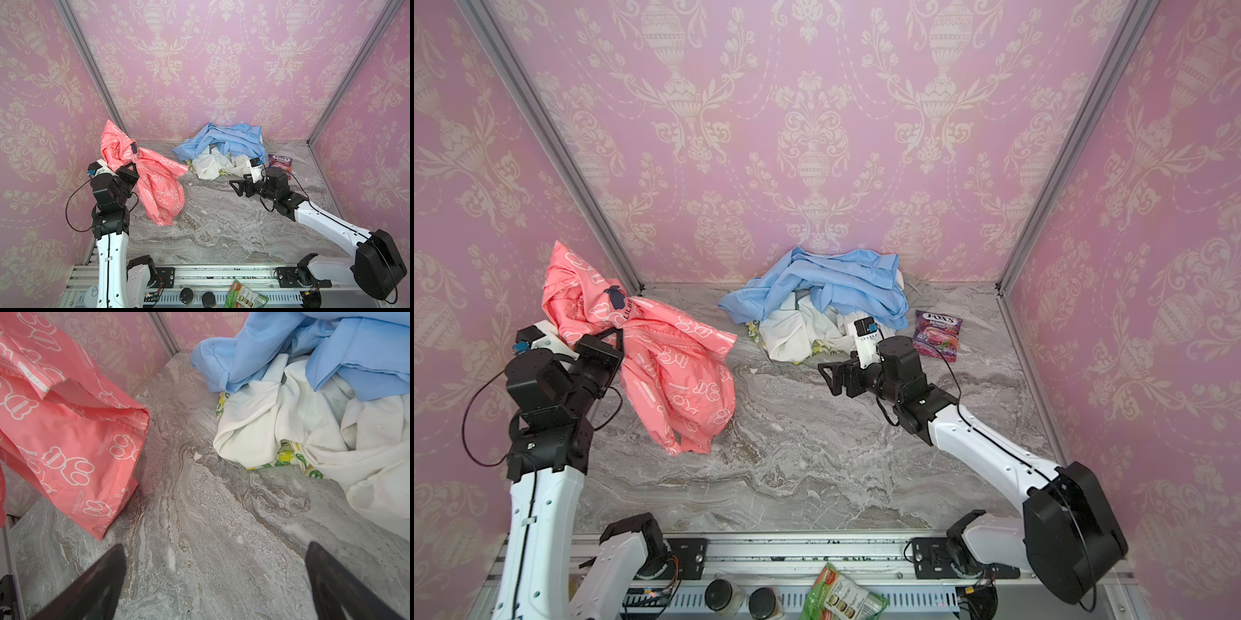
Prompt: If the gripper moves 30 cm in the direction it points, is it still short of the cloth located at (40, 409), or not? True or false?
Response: False

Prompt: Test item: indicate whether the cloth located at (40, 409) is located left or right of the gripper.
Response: Left

